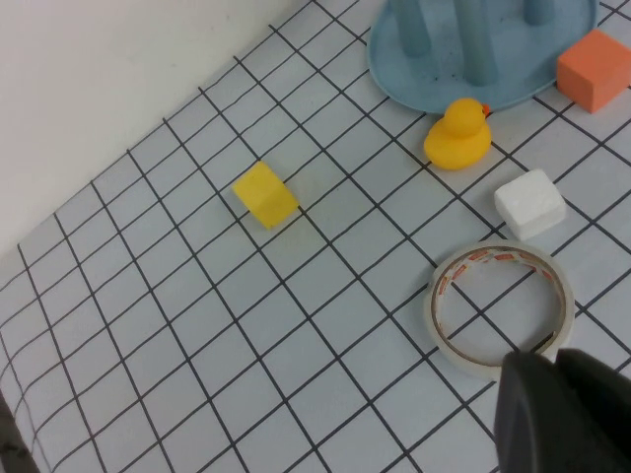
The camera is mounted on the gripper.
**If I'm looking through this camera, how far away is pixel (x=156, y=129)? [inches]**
24.5

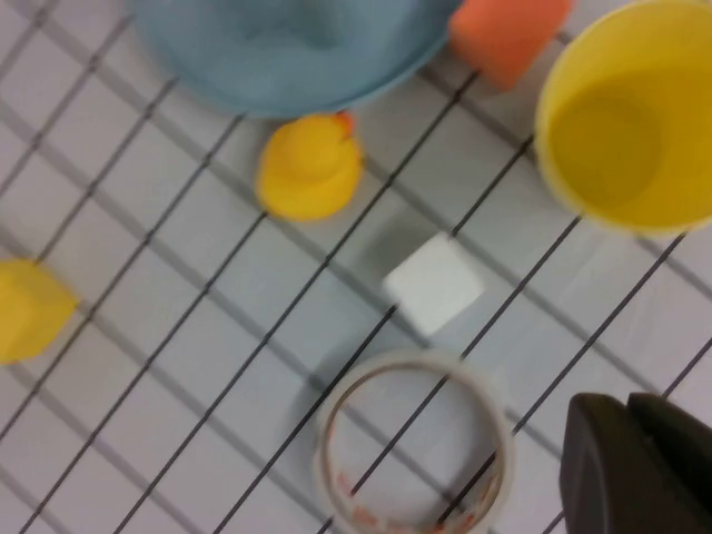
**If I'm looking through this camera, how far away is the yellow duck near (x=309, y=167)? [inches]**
12.0

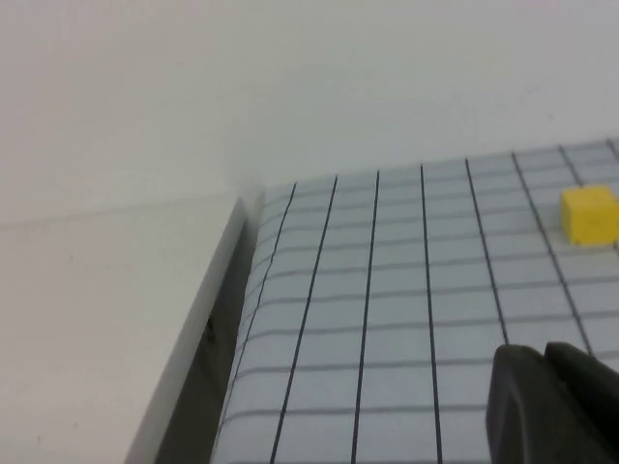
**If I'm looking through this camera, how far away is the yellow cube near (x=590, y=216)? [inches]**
18.1

